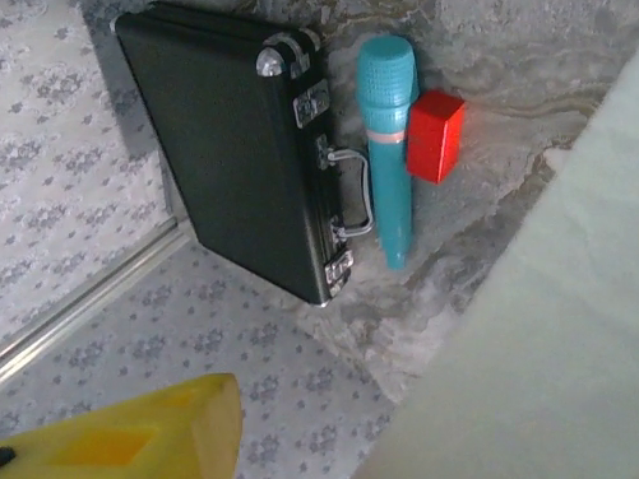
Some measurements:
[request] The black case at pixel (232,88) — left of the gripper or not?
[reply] yep
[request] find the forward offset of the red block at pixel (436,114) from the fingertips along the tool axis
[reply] I'd say 27.0 cm.
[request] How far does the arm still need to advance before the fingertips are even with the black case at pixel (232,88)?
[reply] 32.9 cm more.
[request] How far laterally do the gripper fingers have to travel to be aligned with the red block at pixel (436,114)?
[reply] 5.0 cm right, approximately.
